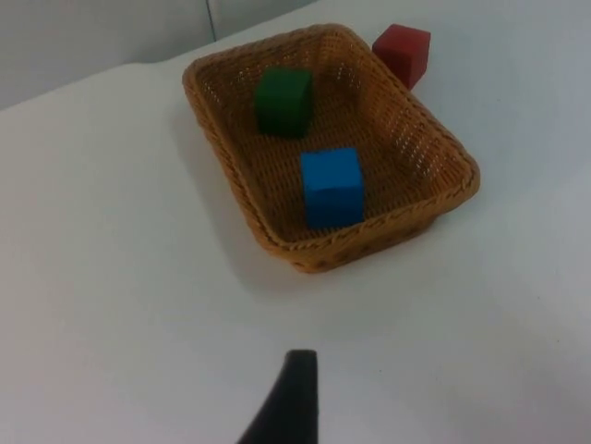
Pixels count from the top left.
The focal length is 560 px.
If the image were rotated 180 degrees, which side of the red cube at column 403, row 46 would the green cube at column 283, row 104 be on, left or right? Right
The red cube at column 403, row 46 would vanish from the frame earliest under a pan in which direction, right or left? Left
